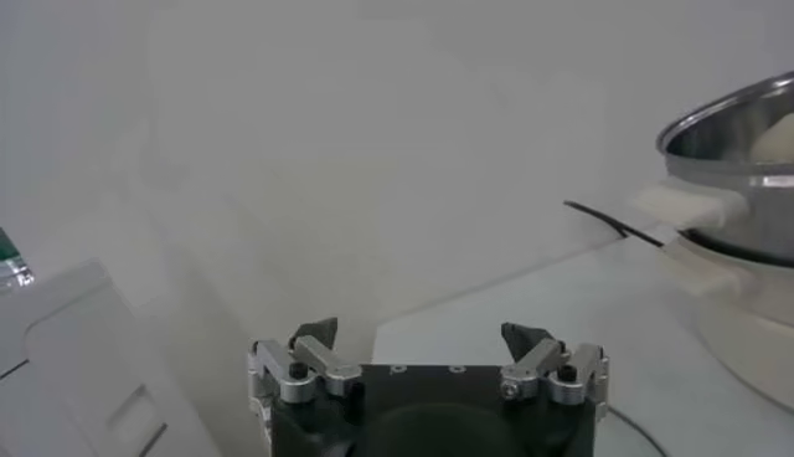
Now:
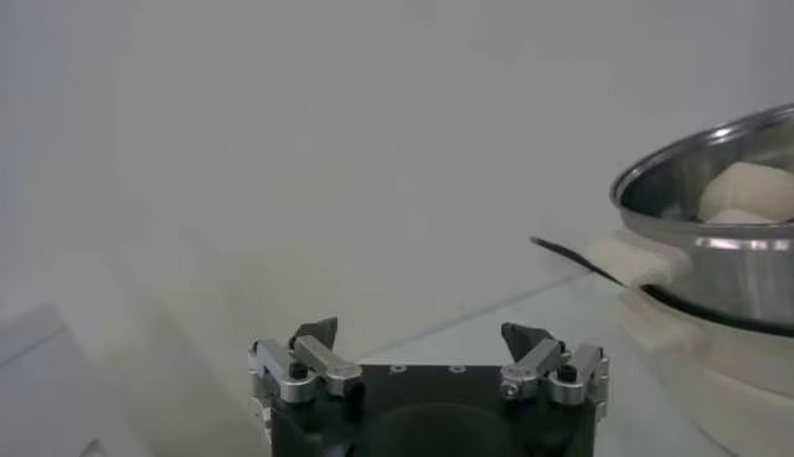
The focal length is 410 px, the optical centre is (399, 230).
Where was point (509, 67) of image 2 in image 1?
[548, 24]
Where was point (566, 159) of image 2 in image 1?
[603, 121]
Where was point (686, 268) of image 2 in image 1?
[741, 210]
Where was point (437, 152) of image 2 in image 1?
[472, 112]
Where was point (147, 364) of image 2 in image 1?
[187, 319]
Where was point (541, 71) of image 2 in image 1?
[581, 28]
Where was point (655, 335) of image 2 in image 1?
[701, 281]
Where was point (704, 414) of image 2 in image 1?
[745, 363]
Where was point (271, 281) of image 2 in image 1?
[305, 240]
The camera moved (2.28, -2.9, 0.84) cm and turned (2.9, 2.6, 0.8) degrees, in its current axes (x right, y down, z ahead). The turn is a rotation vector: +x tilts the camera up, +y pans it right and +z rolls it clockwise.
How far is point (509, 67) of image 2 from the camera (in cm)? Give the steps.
Same point in image 1: (548, 24)
Lens distortion: small
With the camera's turn undone = (548, 24) rotated by (-2.9, -2.6, -0.8) degrees = (521, 50)
Parallax in y = 50 - 67 = -17 px
Pixels from centre = 50 - 230 = -180 px
Depth = (focal length × move down - pixels from centre × move ahead) / parallax = (410 × (-2.9) - (-180) × 0.84) / (-17) = (-1189 - (-151.2)) / (-17) = -1037.8 / (-17) = 61.0 cm
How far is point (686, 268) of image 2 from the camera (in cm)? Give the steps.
Same point in image 1: (741, 210)
Lens distortion: small
With the camera's turn undone = (741, 210) rotated by (-2.9, -2.6, -0.8) degrees = (710, 227)
Parallax in y = 227 - 268 = -41 px
Pixels from centre = 227 - 230 = -3 px
Depth = (focal length × move down - pixels from centre × move ahead) / parallax = (410 × (-2.9) - (-3) × 0.84) / (-41) = (-1189 - (-2.52)) / (-41) = -1186.48 / (-41) = 28.9 cm
